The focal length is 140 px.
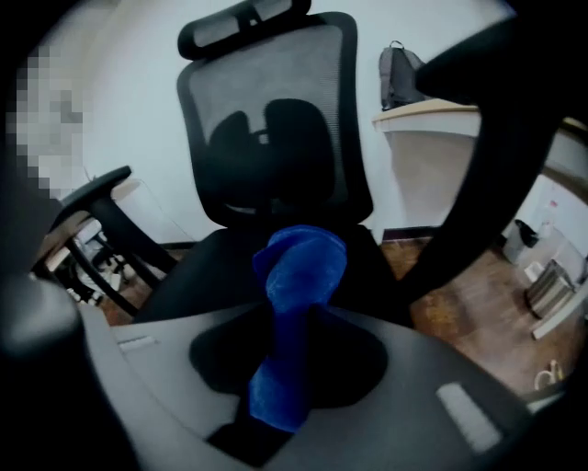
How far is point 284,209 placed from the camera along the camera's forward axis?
1.108 feet

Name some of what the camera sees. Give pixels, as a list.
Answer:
- soft blue cloth (299, 268)
